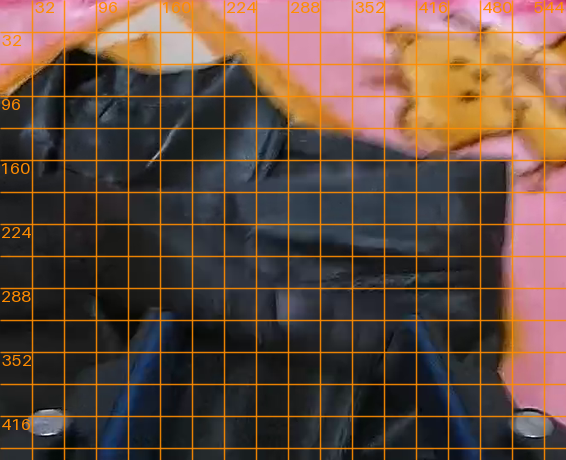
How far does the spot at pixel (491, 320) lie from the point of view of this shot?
Looks like 7.2 in.
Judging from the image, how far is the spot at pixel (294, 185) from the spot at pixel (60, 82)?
7.3 in or so.
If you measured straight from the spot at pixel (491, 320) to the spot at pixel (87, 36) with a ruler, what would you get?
Somewhere around 15.6 in.
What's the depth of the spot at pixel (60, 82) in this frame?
The spot at pixel (60, 82) sits about 11.9 in away.
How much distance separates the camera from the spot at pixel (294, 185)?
8.6 in or so.
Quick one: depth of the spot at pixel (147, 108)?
It's roughly 12.4 in from the lens.
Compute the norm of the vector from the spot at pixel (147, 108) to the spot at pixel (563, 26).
The distance is about 14.5 in.
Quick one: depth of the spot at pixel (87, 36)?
About 16.3 in from the camera.
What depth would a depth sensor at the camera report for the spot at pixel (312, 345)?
I'd estimate 6.5 in.
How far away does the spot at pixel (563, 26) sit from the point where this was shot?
Its depth is about 15.8 in.
